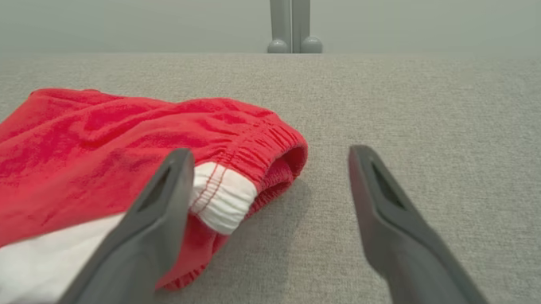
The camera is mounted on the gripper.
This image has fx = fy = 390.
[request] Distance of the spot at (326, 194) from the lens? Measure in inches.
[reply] 8.9
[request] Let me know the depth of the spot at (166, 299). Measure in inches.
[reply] 7.1
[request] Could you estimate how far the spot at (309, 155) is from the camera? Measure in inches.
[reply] 9.9
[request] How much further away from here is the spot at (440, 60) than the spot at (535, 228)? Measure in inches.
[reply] 5.8
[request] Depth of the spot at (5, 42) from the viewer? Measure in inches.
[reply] 29.2
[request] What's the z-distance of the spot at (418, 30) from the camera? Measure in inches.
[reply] 26.3
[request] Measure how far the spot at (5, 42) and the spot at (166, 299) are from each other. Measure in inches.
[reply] 31.3
